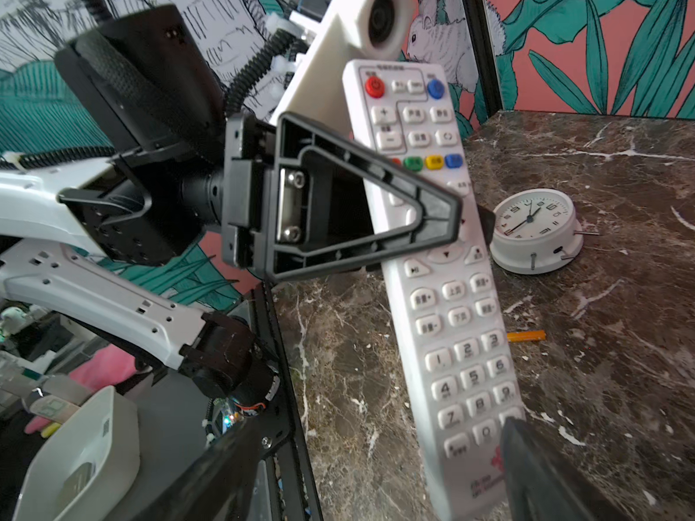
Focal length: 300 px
To spot the clock near the beginning of an edge-to-edge sweep of the photo, should the sweep begin at the right or left edge?
right

Measuring the clock's sideways offset from the gripper along the camera's left-to-right axis, is it negative or positive?
positive

If the camera may only move in a straight line, which of the clock or the white remote control is the longer trip to bump?
the clock

Suppose a lens blur is added that grows stronger with distance from the camera. Which of the clock or the white remote control would be more blurred?
the clock

